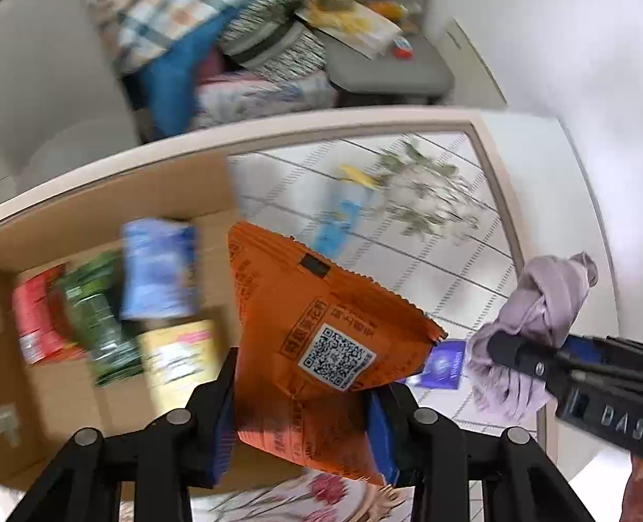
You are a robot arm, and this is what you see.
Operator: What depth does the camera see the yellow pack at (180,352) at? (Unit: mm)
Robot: 243 millimeters.
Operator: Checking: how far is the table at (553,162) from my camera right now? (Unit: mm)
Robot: 457 millimeters.
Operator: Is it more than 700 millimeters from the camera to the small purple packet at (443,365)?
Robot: No.
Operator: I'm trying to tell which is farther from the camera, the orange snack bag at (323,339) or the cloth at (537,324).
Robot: The cloth.
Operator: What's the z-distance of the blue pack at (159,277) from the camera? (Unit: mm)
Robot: 257 millimeters.
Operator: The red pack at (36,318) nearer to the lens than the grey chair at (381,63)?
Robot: Yes.
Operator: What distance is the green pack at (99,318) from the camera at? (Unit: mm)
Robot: 239 millimeters.
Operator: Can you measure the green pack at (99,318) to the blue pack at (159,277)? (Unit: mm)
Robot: 74 millimeters.
